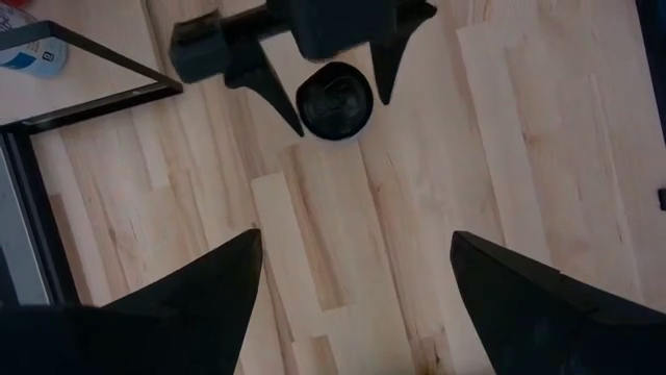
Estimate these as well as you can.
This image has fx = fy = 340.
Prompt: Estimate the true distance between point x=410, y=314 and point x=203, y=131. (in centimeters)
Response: 32.9

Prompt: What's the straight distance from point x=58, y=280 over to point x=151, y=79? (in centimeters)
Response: 27.1

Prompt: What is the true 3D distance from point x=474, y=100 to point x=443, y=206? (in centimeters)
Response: 12.6

